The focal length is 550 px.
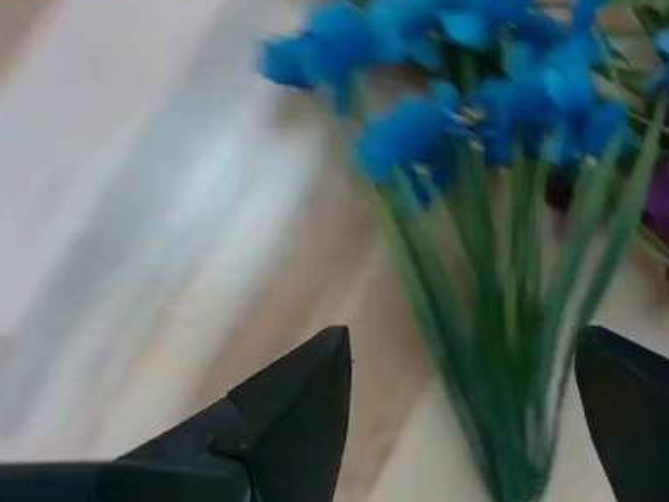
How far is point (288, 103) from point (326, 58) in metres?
0.035

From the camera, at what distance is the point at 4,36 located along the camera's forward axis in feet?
0.658

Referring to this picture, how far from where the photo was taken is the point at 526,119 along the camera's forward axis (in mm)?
169

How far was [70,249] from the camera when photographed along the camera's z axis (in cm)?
19.9

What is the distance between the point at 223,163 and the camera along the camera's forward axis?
0.204 m

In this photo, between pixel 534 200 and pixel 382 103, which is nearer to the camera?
pixel 534 200

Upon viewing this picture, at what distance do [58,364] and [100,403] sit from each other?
0.062 feet

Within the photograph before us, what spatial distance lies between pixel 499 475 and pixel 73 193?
18.1cm

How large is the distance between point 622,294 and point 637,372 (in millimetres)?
159

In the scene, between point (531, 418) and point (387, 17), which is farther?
point (531, 418)

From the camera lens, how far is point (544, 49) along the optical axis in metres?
0.171

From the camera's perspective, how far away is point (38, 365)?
196mm

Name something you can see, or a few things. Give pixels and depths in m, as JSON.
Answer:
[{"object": "blue sprig", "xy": [519, 110], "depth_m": 0.167}]

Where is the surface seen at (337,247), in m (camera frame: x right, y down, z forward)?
(0.002, -0.001, 0.206)

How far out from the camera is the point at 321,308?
20.5 centimetres

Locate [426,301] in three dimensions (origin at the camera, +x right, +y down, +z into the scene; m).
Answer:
(0.034, 0.018, 0.195)

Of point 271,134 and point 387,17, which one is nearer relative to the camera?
point 387,17

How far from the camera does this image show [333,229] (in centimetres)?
20.7
